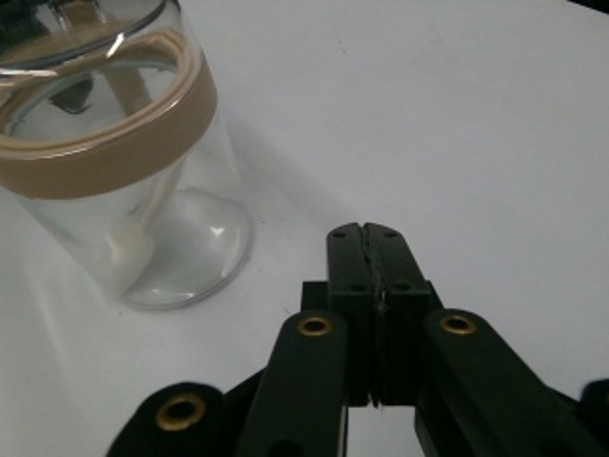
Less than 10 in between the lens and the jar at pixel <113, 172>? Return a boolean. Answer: true
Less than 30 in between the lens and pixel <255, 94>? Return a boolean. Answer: true
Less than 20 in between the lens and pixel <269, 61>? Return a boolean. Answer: true
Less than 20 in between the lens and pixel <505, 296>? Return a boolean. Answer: true
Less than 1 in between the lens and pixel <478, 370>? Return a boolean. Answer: false
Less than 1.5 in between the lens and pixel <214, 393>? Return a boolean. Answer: false
